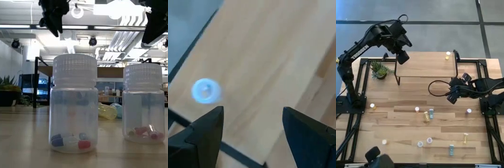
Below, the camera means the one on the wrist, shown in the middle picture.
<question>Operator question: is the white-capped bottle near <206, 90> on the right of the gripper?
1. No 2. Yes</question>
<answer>1</answer>
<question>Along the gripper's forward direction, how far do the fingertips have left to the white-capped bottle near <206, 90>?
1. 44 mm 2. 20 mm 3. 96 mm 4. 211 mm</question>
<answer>3</answer>
